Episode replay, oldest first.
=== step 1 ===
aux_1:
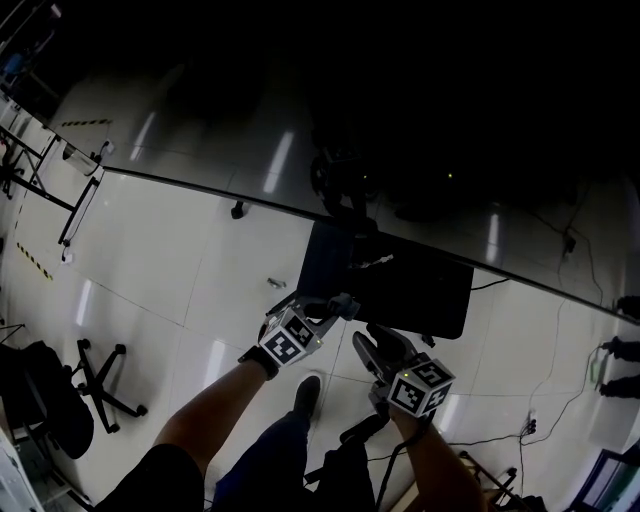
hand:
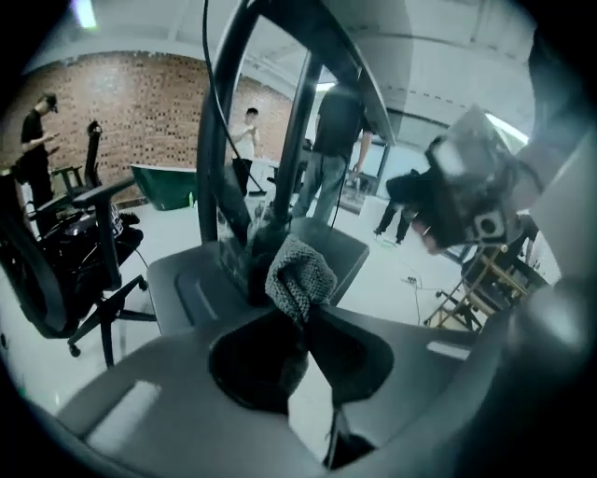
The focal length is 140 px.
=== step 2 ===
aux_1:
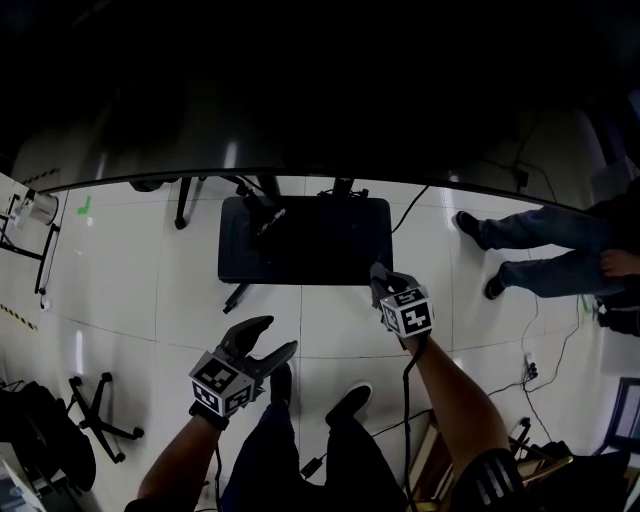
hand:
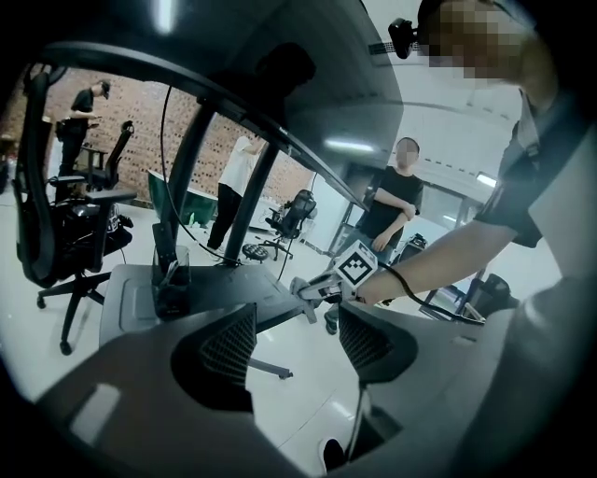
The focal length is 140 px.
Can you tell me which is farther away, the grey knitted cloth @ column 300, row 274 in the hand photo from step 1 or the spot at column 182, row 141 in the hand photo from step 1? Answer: the spot at column 182, row 141 in the hand photo from step 1
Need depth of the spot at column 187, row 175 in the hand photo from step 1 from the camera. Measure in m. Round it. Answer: About 1.62 m.
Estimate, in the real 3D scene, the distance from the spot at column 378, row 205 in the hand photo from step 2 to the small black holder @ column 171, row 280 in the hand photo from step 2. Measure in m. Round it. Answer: Approximately 1.12 m.
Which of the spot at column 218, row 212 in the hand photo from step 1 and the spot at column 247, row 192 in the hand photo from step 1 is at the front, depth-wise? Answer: Pretty sure it's the spot at column 218, row 212 in the hand photo from step 1.
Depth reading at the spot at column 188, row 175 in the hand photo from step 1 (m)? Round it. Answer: About 1.65 m from the camera.
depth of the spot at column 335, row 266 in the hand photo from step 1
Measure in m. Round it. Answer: Estimated at 0.29 m.
